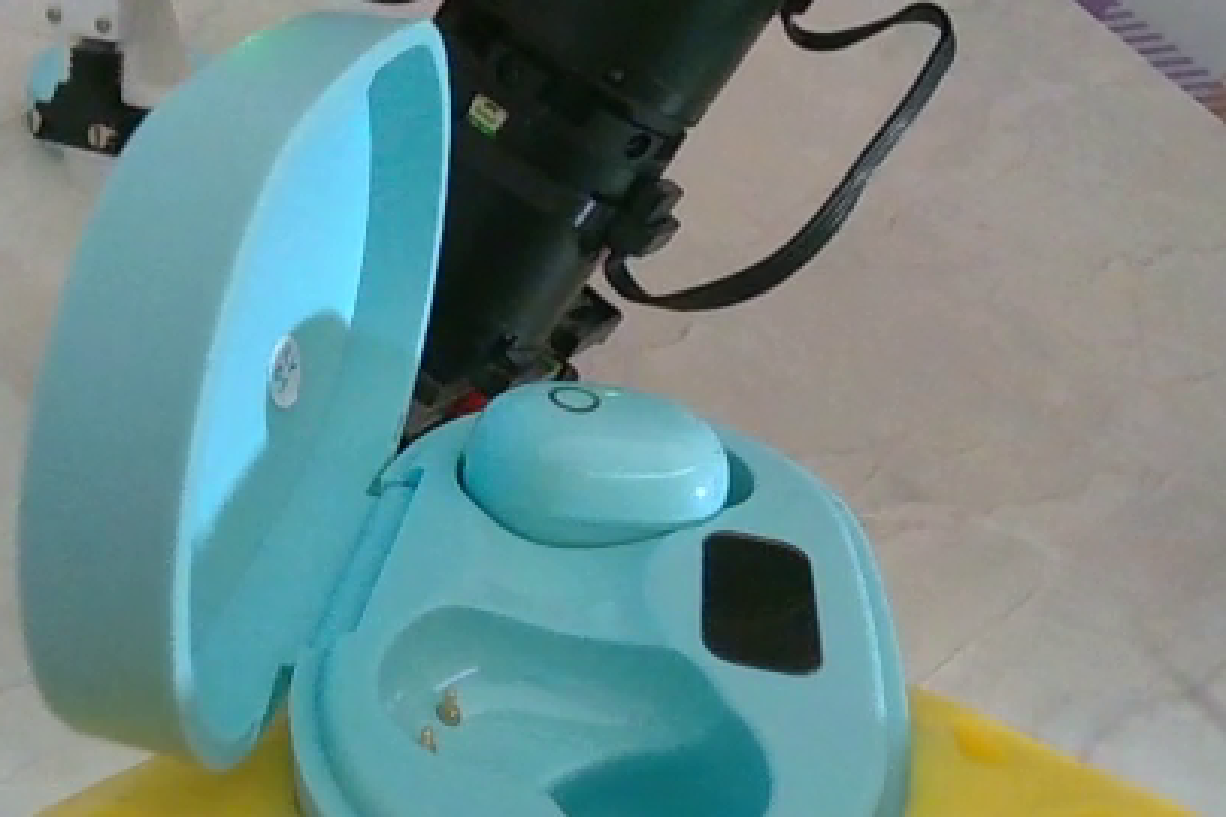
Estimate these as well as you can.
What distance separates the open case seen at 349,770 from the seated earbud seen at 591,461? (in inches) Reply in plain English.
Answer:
distance from the open case seen at 349,770 to the seated earbud seen at 591,461 is roughly 1.2 inches
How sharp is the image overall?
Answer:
The image is somewhat soft and grainy, with little fine detail.
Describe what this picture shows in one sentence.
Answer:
An open light blue earbud case holds one earbud with its other slot empty, with black robotic-looking hardware and a cable behind it.
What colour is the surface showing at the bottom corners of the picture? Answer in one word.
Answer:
Yellow
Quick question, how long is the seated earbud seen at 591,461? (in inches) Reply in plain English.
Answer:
The true length of the seated earbud seen at 591,461, not its pixel size, is 0.8 inches.
